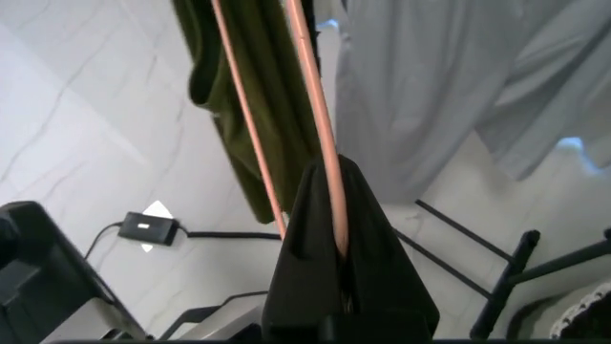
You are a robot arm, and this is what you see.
The photo places the point at column 81, row 108 at a depth of 1.58 metres.
The photo places the point at column 123, row 145 at a depth of 1.43 metres.
The photo places the point at column 94, row 52 at a depth of 1.82 metres.
The photo places the point at column 69, row 37 at a depth of 1.92 metres.
The photo places the point at column 134, row 211 at a depth of 1.24 metres.
The photo places the point at column 467, row 239 at a depth of 1.05 metres.
A string stretched from the point at column 123, row 145 to the point at column 467, row 239 would measure 1.49 metres.
The distance from the camera to the point at column 451, row 38 is 0.49 metres.
